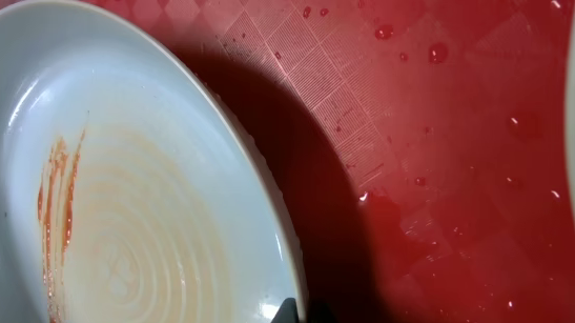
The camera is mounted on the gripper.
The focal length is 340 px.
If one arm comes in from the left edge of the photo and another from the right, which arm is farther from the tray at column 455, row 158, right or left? left
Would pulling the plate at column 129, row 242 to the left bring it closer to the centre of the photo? no
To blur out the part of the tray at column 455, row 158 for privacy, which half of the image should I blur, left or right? right
